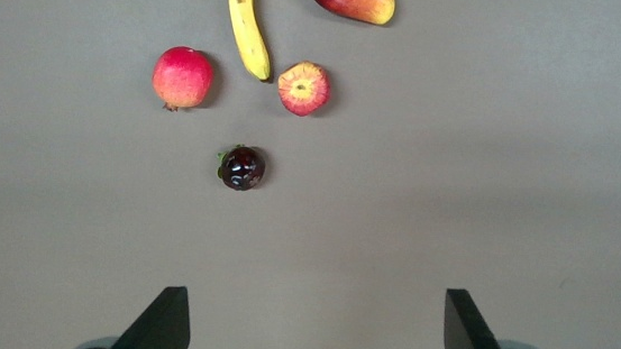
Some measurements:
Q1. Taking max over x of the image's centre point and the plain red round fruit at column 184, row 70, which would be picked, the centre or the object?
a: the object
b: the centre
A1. b: the centre

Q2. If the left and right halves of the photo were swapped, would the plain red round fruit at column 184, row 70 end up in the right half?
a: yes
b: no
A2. a: yes

